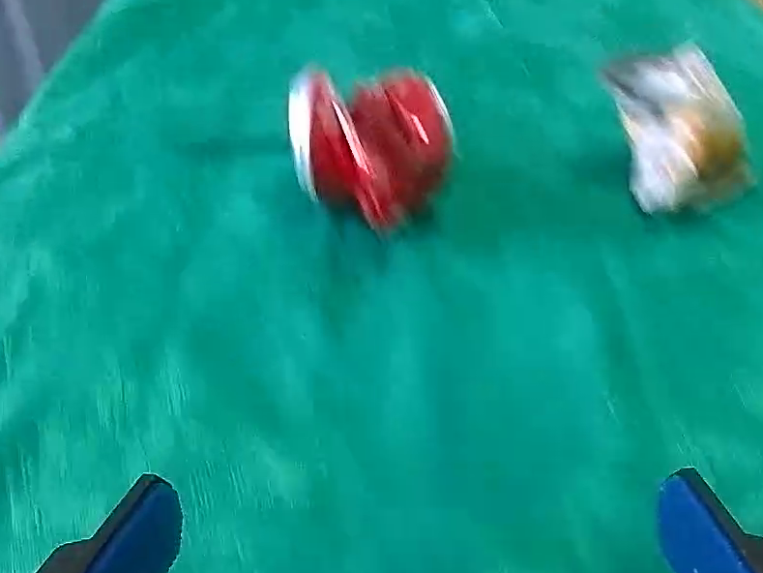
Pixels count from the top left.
Q: Of the two ends of the x-interval covering the crumpled snack wrapper near 681,128 and the crushed red can near 371,144, which, left or right, is set by the crushed red can near 371,144?
A: left
Q: To carry the crushed red can near 371,144 over to the crumpled snack wrapper near 681,128, should the arm head toward the right side of the frame?
A: yes
